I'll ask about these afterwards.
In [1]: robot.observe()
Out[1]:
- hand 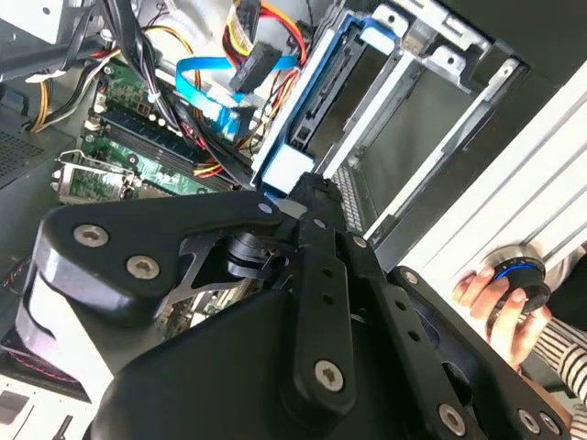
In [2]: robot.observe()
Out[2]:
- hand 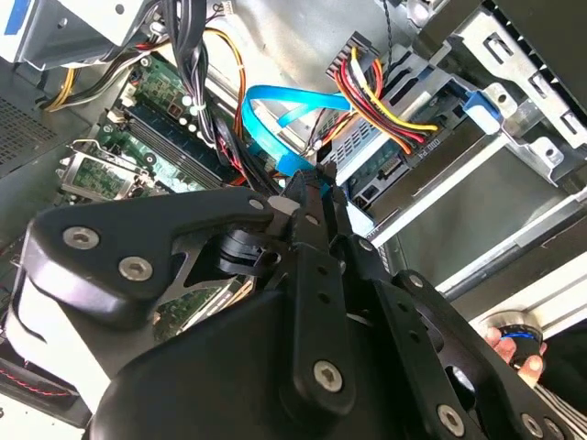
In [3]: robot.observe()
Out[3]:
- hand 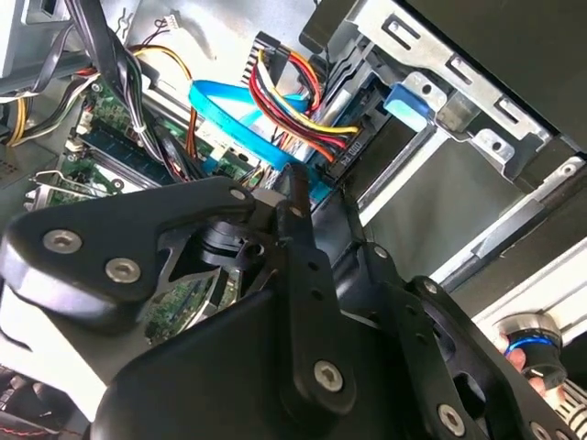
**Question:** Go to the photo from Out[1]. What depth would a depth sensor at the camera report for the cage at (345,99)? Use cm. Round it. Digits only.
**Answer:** 19

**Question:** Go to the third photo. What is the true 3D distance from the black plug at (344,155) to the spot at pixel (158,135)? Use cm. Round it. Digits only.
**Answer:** 15

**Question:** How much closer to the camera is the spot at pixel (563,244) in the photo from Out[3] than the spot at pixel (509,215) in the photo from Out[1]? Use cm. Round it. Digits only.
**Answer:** 27

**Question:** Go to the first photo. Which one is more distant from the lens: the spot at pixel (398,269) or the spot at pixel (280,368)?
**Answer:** spot at pixel (398,269)

